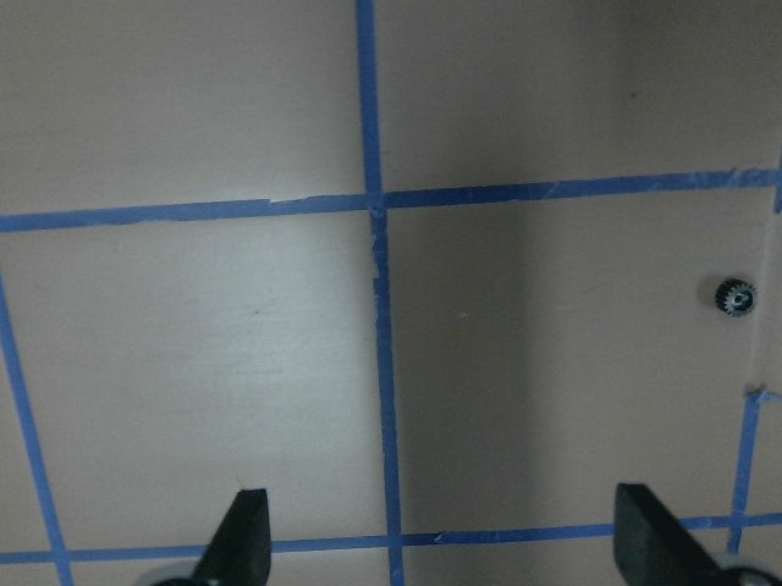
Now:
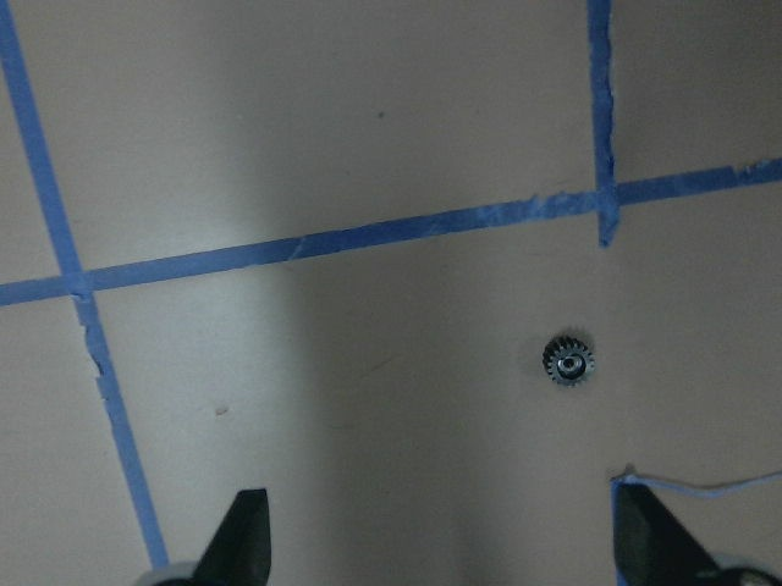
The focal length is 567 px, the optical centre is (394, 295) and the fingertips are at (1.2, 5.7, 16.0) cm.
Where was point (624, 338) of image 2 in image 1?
[781, 285]
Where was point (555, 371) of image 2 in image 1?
[729, 303]
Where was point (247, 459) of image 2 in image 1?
[475, 356]
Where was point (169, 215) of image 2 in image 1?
[455, 155]
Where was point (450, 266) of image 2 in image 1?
[661, 216]
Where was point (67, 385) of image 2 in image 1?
[350, 281]
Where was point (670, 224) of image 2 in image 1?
out of view
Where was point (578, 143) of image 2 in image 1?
[773, 133]
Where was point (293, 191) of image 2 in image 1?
[555, 145]
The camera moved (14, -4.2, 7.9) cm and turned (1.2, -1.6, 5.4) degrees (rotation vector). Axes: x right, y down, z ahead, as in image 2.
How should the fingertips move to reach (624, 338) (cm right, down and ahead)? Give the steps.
Same point in image 1: (781, 285)
Lens distortion: small
Without the rotation = (781, 285) rotated by (-1.2, 1.6, -5.4) degrees = (802, 259)
Shift in x = 802 - 624 = 178 px
Pixels from centre = 802 - 394 = 408 px
Depth = (focal length * move right - pixels from centre * move ahead) / shift = (567 * 14 - 408 * 7.9) / 178 = (7938 - 3223.2) / 178 = 4714.8 / 178 = 26.5 cm
Right of the camera = (x - centre x) * depth / focal length = (624 - 394) * 26.5 / 567 = 10.7 cm
Down from the camera = (y - centre y) * depth / focal length = (338 - 295) * 26.5 / 567 = 2.0 cm
From the fingertips = (right, down, depth) - fingertips = (10.7, 2.0, 26.5) - (1.2, 5.7, 16.0) = (9.5, -3.7, 10.5) cm
Would closing now pinch that exact spot? no
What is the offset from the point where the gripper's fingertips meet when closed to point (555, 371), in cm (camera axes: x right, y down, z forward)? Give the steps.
Same point in image 1: (729, 303)
Lens distortion: small
Without the rotation = (729, 303) rotated by (-1.2, 1.6, -5.4) degrees = (750, 282)
Shift in x = 750 - 555 = 195 px
Pixels from centre = 750 - 394 = 356 px
Depth = (focal length * move right - pixels from centre * move ahead) / shift = (567 * 14 - 356 * 7.9) / 195 = (7938 - 2812.4) / 195 = 5125.6 / 195 = 26.3 cm
Right of the camera = (x - centre x) * depth / focal length = (555 - 394) * 26.3 / 567 = 7.5 cm
Down from the camera = (y - centre y) * depth / focal length = (371 - 295) * 26.3 / 567 = 3.5 cm
From the fingertips = (right, down, depth) - fingertips = (7.5, 3.5, 26.3) - (1.2, 5.7, 16.0) = (6.3, -2.2, 10.3) cm
Would closing now pinch that exact spot? no
